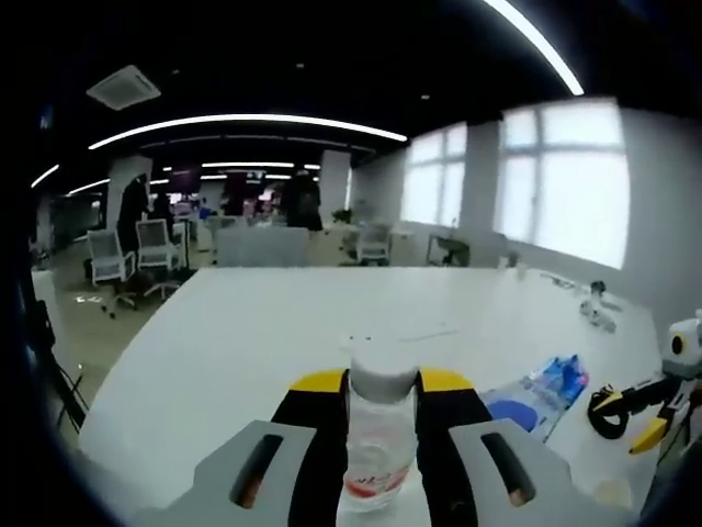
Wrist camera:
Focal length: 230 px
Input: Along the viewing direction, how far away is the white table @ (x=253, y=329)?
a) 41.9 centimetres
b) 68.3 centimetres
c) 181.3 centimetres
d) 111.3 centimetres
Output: a
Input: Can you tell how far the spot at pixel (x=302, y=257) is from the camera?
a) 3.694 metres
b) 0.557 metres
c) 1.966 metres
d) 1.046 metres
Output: d
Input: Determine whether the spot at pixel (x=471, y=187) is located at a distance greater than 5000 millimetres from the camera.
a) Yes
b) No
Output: b
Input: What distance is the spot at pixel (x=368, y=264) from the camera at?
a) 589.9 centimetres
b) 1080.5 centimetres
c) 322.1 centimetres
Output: c
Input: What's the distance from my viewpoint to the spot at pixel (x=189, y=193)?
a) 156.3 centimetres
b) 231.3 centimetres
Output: b
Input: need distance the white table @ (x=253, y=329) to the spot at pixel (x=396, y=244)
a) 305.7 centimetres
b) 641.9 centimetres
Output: a
